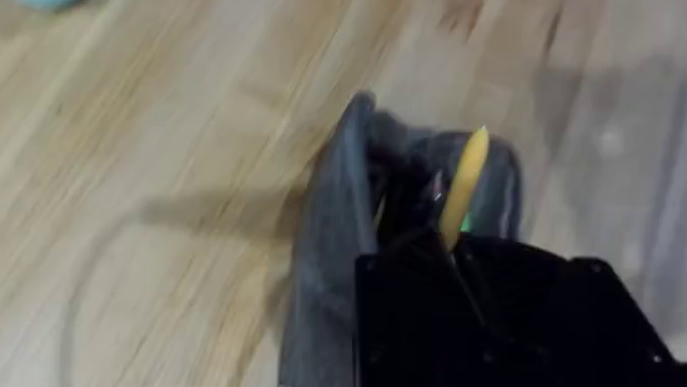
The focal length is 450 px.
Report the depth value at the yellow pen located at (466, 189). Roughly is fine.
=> approximately 19 cm
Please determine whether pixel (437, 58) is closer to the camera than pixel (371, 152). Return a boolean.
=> false
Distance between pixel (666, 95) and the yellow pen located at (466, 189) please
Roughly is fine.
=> approximately 28 cm
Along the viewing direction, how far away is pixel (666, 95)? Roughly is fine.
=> approximately 36 cm
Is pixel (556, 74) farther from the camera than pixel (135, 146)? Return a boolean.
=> true
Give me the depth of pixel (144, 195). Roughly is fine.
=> approximately 28 cm
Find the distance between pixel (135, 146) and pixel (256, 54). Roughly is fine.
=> approximately 10 cm
